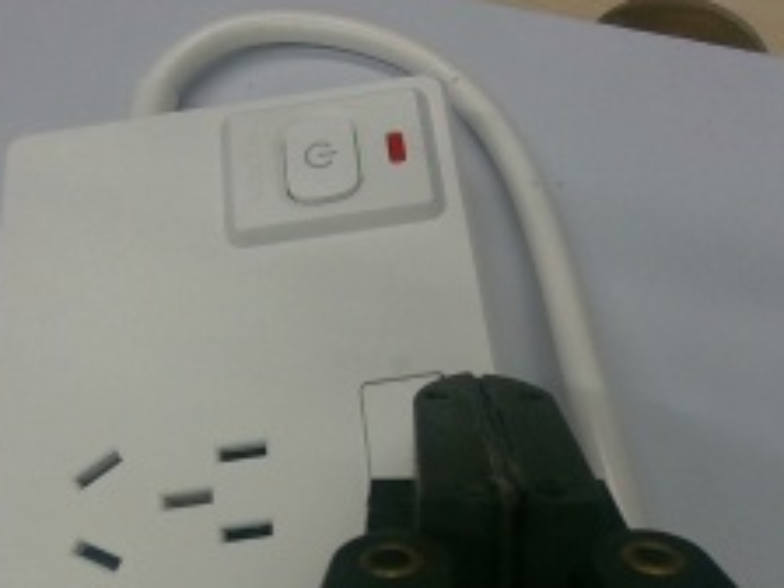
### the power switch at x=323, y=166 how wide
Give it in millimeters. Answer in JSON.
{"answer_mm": 13}

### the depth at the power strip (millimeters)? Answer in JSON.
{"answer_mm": 131}

